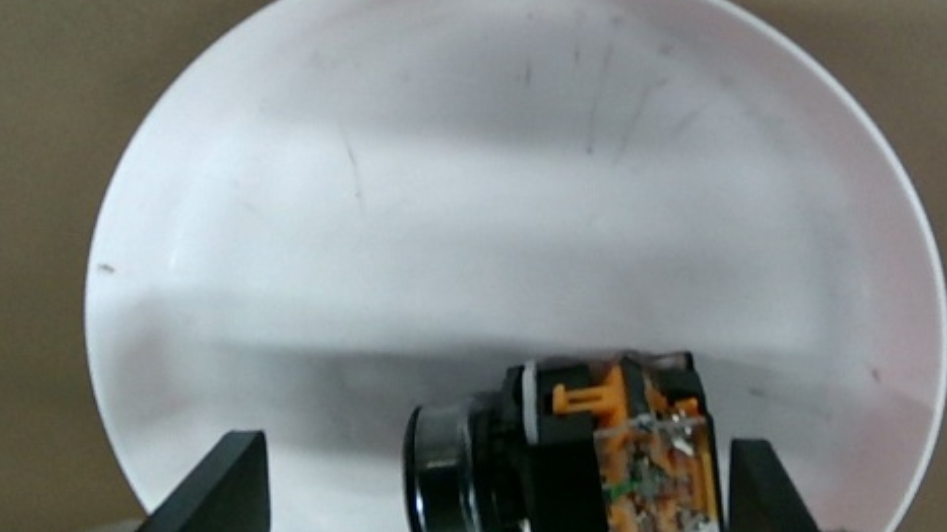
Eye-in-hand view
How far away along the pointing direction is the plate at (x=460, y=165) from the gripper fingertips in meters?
0.012 m
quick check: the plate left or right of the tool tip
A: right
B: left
B
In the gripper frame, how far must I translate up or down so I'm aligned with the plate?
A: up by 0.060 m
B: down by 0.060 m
A
